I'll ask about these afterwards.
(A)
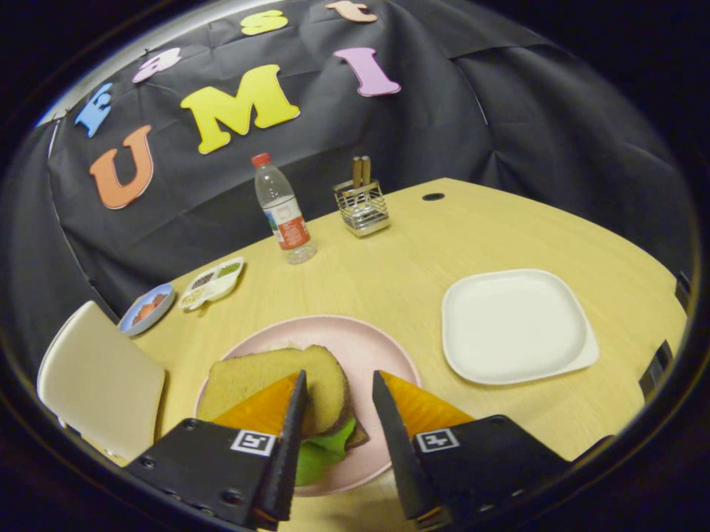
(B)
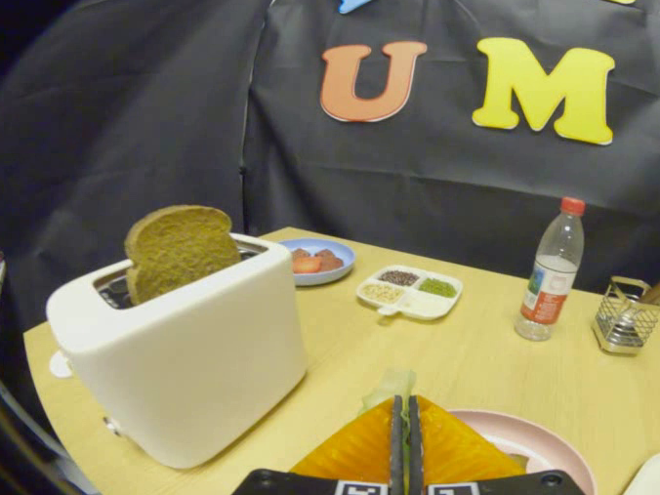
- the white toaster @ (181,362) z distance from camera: 180 millimeters
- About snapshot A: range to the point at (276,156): 659 millimeters
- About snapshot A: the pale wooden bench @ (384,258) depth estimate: 380 millimeters
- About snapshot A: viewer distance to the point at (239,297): 381 millimeters
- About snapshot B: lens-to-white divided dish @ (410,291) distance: 508 millimeters
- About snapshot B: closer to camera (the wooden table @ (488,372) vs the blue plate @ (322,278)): the wooden table
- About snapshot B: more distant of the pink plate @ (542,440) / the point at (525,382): the point at (525,382)
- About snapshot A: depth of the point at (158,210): 594 millimeters
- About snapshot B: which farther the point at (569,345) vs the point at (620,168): the point at (620,168)
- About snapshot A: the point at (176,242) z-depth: 660 millimeters
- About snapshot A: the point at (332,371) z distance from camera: 139 millimeters
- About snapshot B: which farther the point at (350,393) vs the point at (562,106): the point at (562,106)
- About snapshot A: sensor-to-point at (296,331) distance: 233 millimeters
